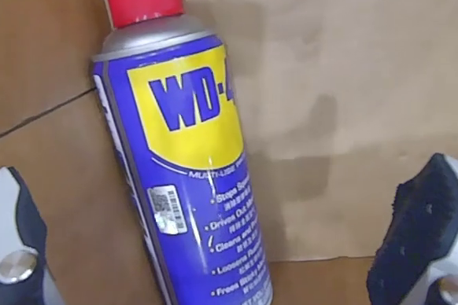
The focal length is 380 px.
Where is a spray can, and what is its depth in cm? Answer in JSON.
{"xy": [163, 79], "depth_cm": 15.7}
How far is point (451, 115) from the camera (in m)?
0.205
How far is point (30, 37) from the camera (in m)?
0.142
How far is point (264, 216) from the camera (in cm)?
24.6
